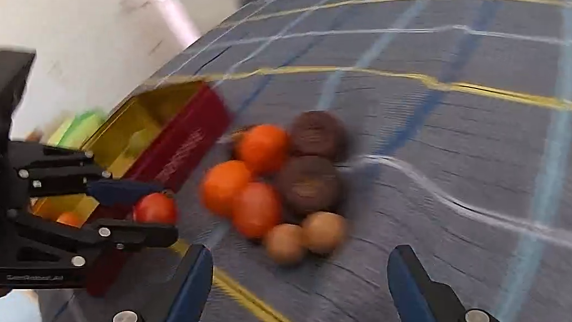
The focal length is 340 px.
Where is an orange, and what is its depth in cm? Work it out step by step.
Position in the image: (221, 184)
Edges: (210, 209), (237, 161)
Span in pixels = √((237 − 210)² + (209 − 161)²) = 55 px
Physical span ≈ 3.8 cm
Depth = focal length × physical span ÷ span in pixels = 340 × 3.8 ÷ 55 = 23.5 cm
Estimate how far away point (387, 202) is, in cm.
17.2
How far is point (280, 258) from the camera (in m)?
0.18
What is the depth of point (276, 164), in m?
0.24
